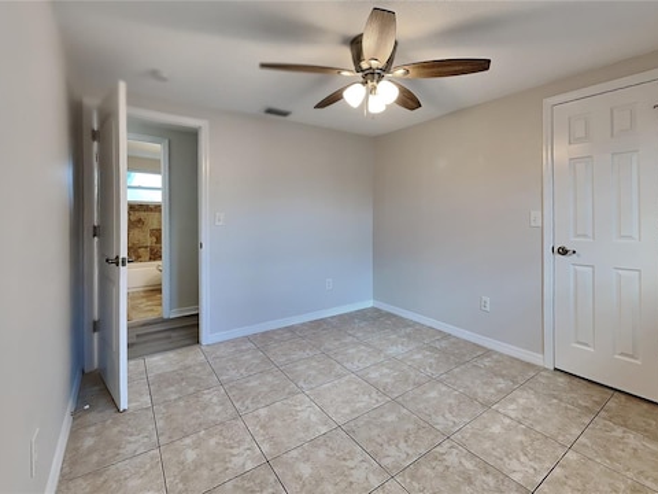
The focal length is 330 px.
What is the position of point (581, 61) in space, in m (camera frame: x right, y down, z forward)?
(1.60, -1.17, 2.02)

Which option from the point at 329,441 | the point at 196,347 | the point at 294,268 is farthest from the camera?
the point at 294,268

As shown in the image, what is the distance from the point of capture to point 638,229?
6.42 ft

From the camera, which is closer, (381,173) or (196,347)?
(196,347)

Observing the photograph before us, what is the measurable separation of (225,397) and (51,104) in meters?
1.82

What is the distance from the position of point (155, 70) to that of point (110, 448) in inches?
88.0

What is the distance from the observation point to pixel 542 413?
189 cm

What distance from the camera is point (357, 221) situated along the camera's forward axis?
4.01 meters

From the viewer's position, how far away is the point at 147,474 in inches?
60.9

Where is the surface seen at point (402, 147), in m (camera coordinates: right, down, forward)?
(0.82, -1.10, 3.65)

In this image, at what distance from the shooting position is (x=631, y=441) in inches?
64.1

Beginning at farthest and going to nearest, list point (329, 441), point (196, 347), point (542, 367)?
point (196, 347), point (542, 367), point (329, 441)

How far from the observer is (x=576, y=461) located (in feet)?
4.96

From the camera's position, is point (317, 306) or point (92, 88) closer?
point (92, 88)

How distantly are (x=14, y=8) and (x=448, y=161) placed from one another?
294 centimetres

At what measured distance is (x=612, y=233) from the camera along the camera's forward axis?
2070mm

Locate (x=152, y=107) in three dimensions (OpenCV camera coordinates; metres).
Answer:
(-1.41, -1.12, 2.79)

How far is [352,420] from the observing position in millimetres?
1890

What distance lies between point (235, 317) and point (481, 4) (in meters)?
2.96

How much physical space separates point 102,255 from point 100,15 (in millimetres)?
1508

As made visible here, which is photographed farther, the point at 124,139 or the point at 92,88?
the point at 92,88

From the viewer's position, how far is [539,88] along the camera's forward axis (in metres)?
2.41

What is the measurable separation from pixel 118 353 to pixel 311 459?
129 cm
